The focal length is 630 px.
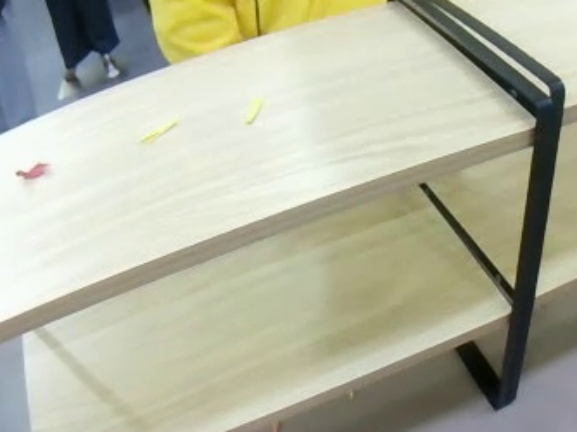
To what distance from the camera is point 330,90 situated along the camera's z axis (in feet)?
1.322

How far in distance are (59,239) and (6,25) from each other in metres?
2.474

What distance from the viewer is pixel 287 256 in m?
0.555

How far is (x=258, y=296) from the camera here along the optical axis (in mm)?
527

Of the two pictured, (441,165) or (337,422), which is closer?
(441,165)

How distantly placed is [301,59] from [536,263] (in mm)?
222

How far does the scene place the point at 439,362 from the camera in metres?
0.627

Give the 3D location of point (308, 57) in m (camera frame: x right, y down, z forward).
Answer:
(0.013, -0.114, 0.441)

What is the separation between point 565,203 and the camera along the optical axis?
540 millimetres

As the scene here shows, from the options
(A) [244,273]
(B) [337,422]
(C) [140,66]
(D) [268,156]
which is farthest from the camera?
(C) [140,66]

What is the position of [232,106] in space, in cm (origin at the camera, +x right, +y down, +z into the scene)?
(-3.7, -7.3, 41.0)

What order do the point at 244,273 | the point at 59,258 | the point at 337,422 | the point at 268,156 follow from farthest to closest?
the point at 337,422, the point at 244,273, the point at 268,156, the point at 59,258

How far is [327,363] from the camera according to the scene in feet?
1.529

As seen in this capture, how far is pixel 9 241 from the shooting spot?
357mm

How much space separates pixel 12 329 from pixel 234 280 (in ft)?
0.826

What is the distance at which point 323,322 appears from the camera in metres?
0.496

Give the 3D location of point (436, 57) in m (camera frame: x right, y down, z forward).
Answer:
(0.099, -0.110, 0.414)

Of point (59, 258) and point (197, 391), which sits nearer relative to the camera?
point (59, 258)

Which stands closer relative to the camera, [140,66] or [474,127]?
[474,127]

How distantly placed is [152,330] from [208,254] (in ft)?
0.719

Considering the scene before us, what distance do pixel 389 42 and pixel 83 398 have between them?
366mm

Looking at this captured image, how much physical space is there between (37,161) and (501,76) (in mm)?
309

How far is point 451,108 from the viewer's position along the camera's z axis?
369mm
